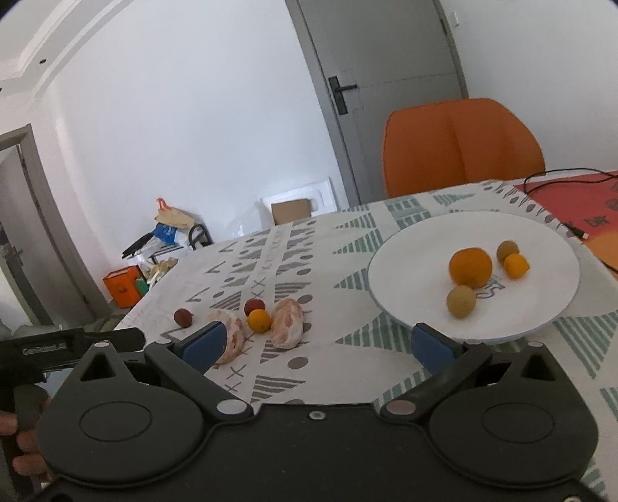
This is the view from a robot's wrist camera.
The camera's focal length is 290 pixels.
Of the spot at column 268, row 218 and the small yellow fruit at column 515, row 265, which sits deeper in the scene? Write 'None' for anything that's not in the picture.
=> The spot at column 268, row 218
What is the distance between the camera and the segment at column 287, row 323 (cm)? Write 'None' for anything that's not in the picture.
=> 27 cm
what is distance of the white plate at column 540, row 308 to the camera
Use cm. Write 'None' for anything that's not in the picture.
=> 17 cm
